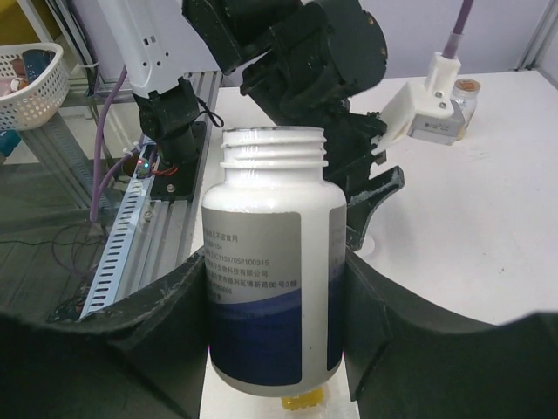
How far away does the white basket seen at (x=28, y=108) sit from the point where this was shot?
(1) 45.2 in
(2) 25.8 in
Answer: 2
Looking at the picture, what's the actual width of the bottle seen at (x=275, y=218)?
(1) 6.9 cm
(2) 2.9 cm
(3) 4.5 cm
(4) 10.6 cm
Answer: 3
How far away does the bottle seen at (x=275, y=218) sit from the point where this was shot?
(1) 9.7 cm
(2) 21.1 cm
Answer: 1
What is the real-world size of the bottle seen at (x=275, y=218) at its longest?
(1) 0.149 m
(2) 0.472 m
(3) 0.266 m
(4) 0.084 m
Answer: 4
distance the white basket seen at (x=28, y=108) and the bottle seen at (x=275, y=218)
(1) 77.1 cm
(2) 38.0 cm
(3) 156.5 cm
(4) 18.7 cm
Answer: 1
